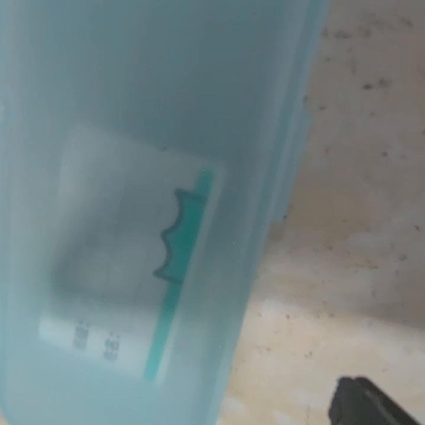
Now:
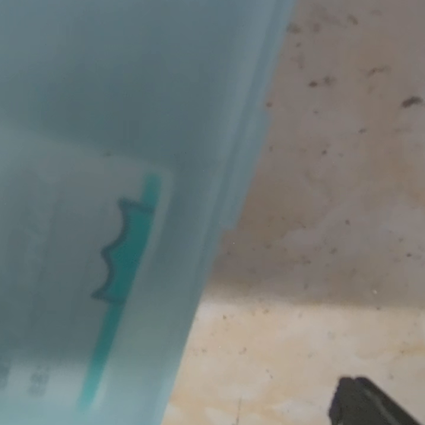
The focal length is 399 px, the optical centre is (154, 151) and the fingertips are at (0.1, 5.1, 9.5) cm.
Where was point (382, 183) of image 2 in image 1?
out of view
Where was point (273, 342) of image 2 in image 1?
[341, 349]
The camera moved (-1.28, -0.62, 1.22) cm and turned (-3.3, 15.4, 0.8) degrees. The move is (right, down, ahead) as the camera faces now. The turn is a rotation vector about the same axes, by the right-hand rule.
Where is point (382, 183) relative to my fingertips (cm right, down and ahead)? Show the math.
Match in image 1: out of view, so can't triangulate
Depth by eye ≈ 10.1 cm
Right of the camera = (x - centre x) × depth / focal length = (382 - 154) × 10.1 / 399 = 5.8 cm
Down from the camera = (y - centre y) × depth / focal length = (183 - 151) × 10.1 / 399 = 0.8 cm
Offset = (right, down, depth) - fingertips = (5.8, 0.8, 10.1) - (0.1, 5.1, 9.5) = (5.7, -4.3, 0.6) cm
Between the fingers? no
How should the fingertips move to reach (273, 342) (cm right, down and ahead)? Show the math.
Match in image 1: (341, 349)
Lens distortion: small
Without the rotation = (341, 349) rotated by (3.3, -15.4, -0.8) degrees = (222, 305)
Parallax in x = 222 - 273 = -51 px
Pixels from centre = 222 - 154 = 68 px
Depth = (focal length × move right - pixels from centre × move ahead) / parallax = (399 × (-1.28) - 68 × 1.22) / (-51) = (-510.72 - 82.96) / (-51) = -593.68 / (-51) = 11.6 cm
Right of the camera ≈ 3.5 cm
Down from the camera ≈ 5.2 cm
Offset = (right, down, depth) - fingertips = (3.5, 5.2, 11.6) - (0.1, 5.1, 9.5) = (3.4, 0.1, 2.1) cm
Between the fingers? no
